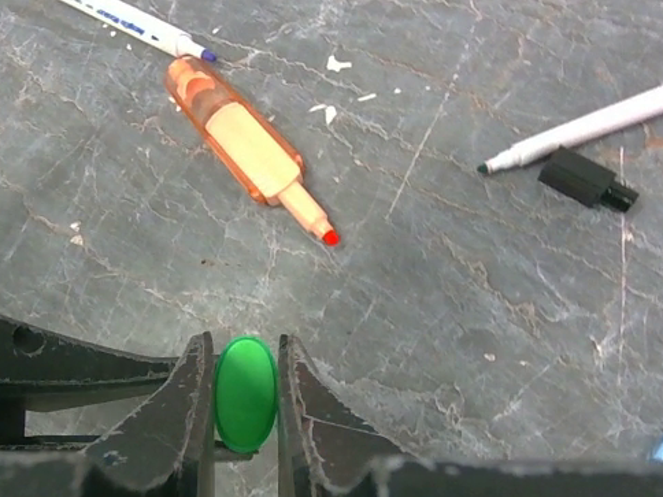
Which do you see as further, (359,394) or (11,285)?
(11,285)

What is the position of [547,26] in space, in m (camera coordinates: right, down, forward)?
(0.089, -0.093, 0.267)

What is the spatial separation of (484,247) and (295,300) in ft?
0.254

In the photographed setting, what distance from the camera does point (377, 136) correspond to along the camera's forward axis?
262 millimetres

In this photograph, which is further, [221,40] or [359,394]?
[221,40]

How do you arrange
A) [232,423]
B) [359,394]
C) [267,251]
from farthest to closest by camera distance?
[267,251] > [359,394] > [232,423]

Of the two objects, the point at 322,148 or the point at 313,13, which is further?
the point at 313,13

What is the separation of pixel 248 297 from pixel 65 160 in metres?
0.118

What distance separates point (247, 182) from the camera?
250mm

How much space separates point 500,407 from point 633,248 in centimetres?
7.8

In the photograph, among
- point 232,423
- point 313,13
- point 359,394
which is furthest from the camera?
point 313,13

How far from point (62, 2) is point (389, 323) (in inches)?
9.53

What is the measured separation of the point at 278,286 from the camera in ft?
0.808

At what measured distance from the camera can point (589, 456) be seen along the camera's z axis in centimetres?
21.5

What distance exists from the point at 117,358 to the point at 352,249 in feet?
0.373

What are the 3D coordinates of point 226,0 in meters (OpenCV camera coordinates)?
(-0.052, -0.122, 0.293)

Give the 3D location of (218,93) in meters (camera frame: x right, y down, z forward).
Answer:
(-0.051, -0.069, 0.263)

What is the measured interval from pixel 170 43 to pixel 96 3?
0.170 ft

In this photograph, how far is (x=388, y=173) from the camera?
0.256 meters

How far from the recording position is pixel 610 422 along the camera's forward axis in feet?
0.716

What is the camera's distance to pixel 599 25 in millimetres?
265

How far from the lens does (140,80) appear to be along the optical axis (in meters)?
0.286

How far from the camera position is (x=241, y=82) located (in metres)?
0.277
